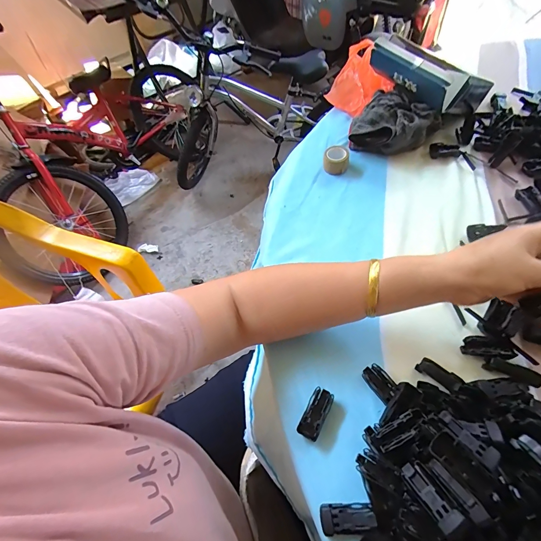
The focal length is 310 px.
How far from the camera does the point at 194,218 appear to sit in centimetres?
164.3

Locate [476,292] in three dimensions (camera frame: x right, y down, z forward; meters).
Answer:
(0.166, 0.017, 0.249)

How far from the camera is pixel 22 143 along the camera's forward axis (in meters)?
1.288

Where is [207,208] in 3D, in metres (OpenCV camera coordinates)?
(-0.344, -0.339, 1.689)

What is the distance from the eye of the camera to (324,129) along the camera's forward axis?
545 millimetres

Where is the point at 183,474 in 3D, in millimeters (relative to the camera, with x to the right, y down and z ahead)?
(-71, 166, 252)

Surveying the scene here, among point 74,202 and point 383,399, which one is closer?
point 383,399

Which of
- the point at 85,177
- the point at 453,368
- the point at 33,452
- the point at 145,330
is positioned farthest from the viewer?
the point at 85,177

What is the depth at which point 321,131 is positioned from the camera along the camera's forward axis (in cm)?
54.0

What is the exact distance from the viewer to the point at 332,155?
467 millimetres

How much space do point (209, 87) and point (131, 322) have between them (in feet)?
4.479

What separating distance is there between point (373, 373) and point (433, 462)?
0.305 ft

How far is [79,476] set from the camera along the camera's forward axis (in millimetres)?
182

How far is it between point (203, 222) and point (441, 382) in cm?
146.3

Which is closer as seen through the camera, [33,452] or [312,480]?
[33,452]

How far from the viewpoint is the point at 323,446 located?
29.5 centimetres

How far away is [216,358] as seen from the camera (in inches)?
12.40

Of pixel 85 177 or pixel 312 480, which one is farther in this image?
pixel 85 177

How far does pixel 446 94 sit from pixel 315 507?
515mm

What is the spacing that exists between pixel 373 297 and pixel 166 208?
1.605 m

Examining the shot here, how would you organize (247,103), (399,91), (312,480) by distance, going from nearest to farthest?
(312,480) < (399,91) < (247,103)

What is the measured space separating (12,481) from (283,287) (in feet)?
0.746

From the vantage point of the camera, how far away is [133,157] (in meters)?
1.616
